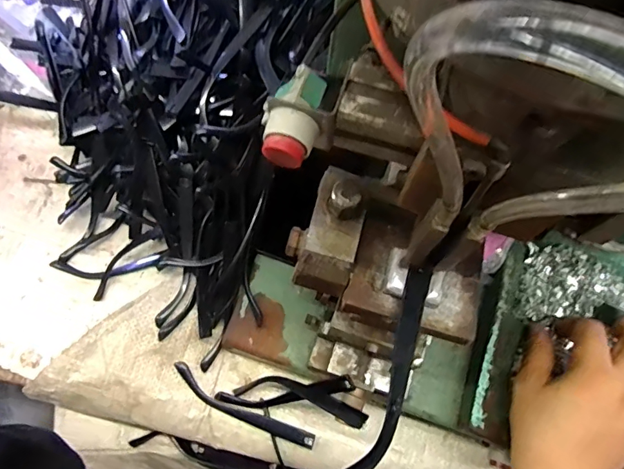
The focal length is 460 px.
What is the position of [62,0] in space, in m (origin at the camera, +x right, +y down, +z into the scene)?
(-0.333, -0.312, 0.614)

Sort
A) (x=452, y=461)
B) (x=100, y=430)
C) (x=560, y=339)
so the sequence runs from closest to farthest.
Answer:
(x=560, y=339), (x=452, y=461), (x=100, y=430)

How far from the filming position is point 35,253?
0.50 meters

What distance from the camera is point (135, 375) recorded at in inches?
16.63

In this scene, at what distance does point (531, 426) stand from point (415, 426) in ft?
0.42

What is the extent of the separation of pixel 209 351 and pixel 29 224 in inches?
10.33

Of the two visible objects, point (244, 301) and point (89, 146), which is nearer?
point (244, 301)

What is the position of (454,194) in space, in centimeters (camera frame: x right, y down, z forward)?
(5.9, -1.7, 19.4)

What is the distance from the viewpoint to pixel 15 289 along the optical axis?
0.48 metres

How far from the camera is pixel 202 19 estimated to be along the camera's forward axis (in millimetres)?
448

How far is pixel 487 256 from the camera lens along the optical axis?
41.9 centimetres

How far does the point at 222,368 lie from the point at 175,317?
6.9cm

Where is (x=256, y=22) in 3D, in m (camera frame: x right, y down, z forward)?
(-0.051, -0.194, 0.424)

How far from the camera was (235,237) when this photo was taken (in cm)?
44.1

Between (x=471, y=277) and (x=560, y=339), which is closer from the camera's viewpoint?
(x=471, y=277)

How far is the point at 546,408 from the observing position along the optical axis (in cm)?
33.8

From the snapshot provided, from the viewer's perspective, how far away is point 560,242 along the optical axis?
0.45 metres

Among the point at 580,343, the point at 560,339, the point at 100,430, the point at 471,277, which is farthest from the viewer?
the point at 100,430

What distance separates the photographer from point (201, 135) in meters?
0.41

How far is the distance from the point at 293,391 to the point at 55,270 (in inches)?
11.56

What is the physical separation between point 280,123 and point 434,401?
30.5cm

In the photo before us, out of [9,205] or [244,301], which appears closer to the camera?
[244,301]

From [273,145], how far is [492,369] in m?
0.30
